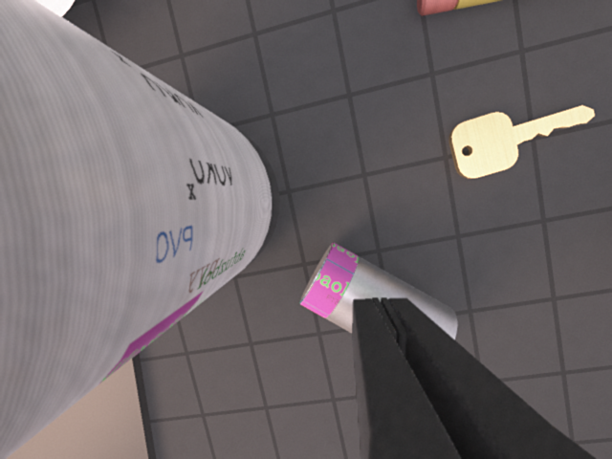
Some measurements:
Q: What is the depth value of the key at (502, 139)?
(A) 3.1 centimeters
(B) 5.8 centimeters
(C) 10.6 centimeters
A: C
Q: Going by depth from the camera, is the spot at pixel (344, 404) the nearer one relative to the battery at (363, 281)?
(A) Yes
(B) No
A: B
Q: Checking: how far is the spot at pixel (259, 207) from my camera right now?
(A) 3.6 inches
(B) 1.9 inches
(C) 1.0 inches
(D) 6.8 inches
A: A
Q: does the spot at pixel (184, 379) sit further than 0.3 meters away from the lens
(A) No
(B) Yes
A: A
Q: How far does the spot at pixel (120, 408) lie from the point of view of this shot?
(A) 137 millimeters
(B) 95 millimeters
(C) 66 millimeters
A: A
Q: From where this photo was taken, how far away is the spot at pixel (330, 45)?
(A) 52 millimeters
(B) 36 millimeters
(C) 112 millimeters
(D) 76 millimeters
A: C
